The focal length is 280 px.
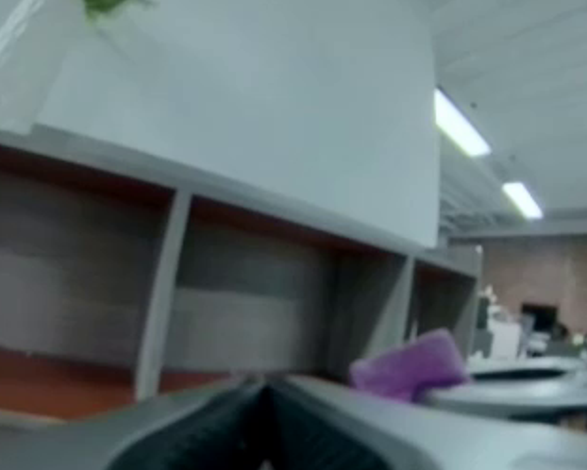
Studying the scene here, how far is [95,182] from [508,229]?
6.245 metres

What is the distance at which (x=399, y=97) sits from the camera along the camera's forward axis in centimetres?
64.9

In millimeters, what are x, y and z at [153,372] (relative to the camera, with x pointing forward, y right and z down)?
(198, -110, 112)

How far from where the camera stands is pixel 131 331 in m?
0.299

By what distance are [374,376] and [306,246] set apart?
12.18 inches

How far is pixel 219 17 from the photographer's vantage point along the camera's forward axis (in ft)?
1.269

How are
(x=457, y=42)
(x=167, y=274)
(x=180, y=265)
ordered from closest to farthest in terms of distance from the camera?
1. (x=167, y=274)
2. (x=180, y=265)
3. (x=457, y=42)

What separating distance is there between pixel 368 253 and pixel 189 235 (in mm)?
258

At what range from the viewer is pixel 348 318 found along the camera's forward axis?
446mm

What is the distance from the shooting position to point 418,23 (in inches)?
30.46

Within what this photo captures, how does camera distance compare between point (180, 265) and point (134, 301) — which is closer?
point (134, 301)

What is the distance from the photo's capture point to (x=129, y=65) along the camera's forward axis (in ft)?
1.017

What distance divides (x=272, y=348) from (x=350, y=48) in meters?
0.619

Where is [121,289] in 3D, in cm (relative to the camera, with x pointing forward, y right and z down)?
(29.6, -20.2, 6.5)

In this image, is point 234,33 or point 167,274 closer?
point 167,274

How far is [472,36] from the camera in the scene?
61.22 inches

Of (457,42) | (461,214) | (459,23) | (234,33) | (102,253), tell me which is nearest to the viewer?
(102,253)

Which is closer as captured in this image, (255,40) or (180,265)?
(180,265)

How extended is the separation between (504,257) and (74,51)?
20.916 ft

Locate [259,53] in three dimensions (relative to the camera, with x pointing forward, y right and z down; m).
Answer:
(0.426, -0.051, -0.304)

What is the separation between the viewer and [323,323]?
0.466 m

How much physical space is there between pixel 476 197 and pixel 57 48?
5.028 m

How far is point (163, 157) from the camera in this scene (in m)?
0.330
